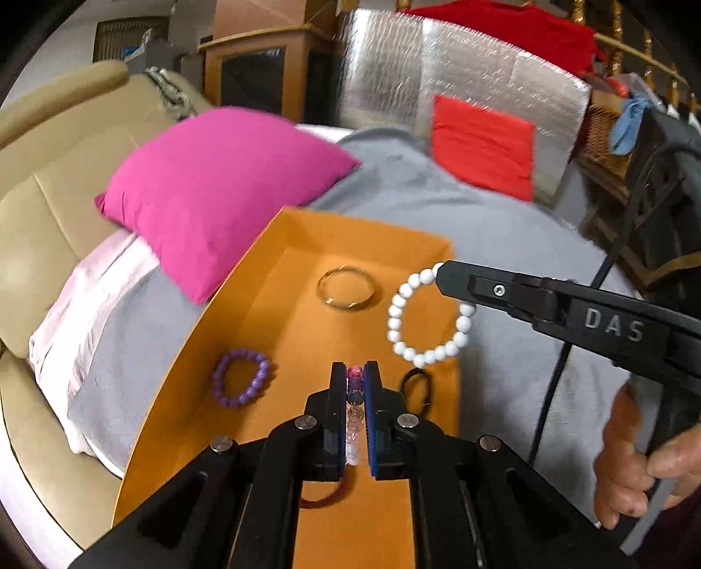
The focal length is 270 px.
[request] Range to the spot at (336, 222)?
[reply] Close to 29.8 cm.
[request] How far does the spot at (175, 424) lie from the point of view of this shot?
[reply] 16.3 cm.
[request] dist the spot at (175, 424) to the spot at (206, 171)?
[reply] Close to 30.3 cm.
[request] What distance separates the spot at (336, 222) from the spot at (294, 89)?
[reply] It comes to 75.2 cm.
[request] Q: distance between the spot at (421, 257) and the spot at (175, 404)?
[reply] It comes to 29.0 cm.
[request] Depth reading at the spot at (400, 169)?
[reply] It's about 56.3 cm away.
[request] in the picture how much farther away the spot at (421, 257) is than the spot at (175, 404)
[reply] Something like 14.0 cm.
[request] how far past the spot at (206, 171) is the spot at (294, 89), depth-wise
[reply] Just about 39.4 cm.
